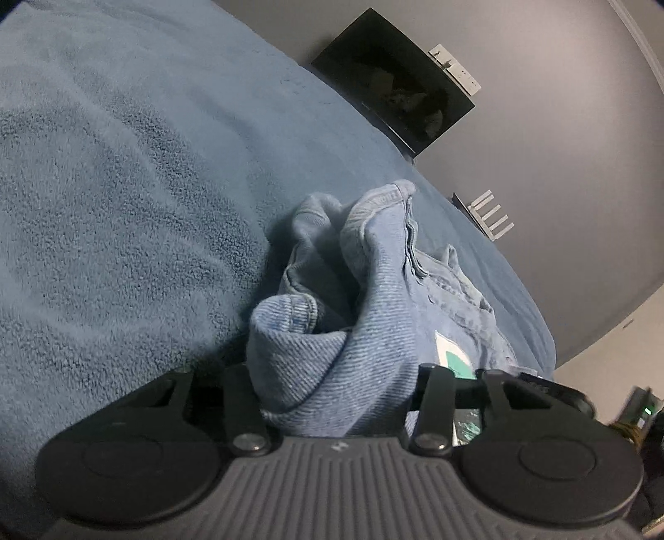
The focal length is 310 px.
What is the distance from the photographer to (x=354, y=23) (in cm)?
127.2

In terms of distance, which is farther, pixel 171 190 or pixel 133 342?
pixel 171 190

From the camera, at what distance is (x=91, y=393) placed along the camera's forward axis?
0.334ft

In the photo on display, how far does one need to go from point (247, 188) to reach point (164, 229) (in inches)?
4.28

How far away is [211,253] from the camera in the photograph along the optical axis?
0.21 m

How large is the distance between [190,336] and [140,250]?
62 mm

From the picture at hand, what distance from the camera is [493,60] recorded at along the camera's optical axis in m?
1.34

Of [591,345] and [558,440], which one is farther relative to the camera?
[591,345]

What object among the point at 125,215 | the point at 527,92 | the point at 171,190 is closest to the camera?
the point at 125,215

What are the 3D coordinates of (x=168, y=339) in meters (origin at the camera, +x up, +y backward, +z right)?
(-0.032, -0.151, -0.091)

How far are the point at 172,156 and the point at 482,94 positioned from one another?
1.88 metres

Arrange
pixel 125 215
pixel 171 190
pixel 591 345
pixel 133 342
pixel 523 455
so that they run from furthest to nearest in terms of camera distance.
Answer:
pixel 591 345
pixel 171 190
pixel 125 215
pixel 133 342
pixel 523 455

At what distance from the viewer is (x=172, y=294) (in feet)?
0.56

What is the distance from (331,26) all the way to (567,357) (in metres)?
3.19

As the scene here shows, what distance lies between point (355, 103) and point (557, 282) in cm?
185.7

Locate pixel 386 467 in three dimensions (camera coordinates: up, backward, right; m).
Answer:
(-0.038, -0.055, 0.010)

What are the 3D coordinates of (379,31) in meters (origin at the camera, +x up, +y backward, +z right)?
(1.332, -1.269, 0.237)

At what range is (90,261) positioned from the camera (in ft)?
0.44

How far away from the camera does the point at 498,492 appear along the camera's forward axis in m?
0.04

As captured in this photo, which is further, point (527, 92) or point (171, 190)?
point (527, 92)

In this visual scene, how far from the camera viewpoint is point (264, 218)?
0.892ft

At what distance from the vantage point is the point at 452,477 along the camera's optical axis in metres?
0.05

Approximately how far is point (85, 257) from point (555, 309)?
2641 mm
